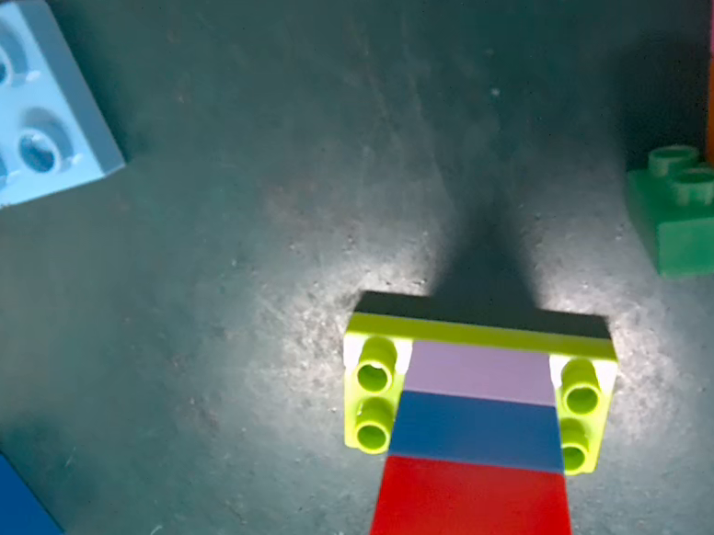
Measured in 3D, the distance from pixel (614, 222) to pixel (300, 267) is 0.072 m.
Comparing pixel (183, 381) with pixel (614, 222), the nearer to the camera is pixel (614, 222).
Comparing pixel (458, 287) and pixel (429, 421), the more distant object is pixel (458, 287).
